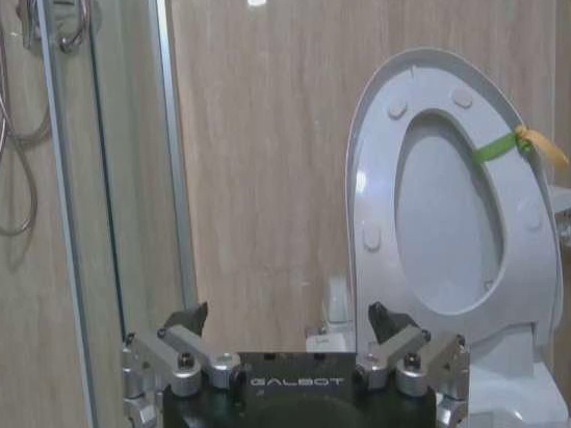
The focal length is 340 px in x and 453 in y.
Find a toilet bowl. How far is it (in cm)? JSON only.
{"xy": [453, 244], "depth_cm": 69.0}
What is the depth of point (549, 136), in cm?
95.2
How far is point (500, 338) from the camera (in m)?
0.614
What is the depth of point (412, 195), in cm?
70.2
